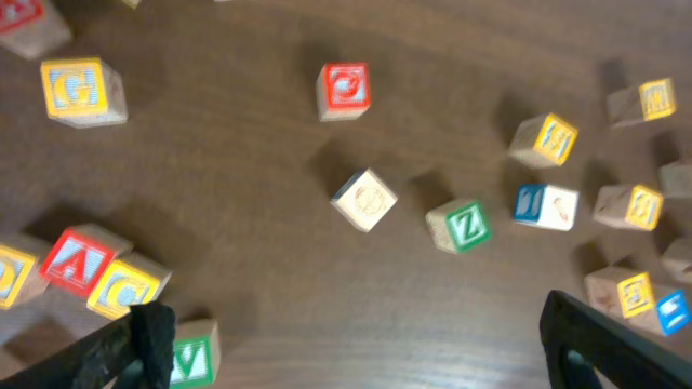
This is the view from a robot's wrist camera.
Q1. How far left or right should I steer the arm to line up with the plain cube at [363, 200]? Measure in centimeters.
A1. right 1.2 centimetres

Q2. In the direction the gripper is pointing, how far off is the red cube at [345, 89]?
(A) 17.5 centimetres
(B) 12.0 centimetres
A2. A

Q3. In the wrist image, what vertical offset does the red cube at [345, 89] have from the end effector's pointing axis?
(A) down 3.2 centimetres
(B) up 3.2 centimetres
A3. B

Q4. Would the hand remain short of the plain cube at [363, 200] following a 11 centimetres forward move along its axis?
(A) No
(B) Yes
A4. B

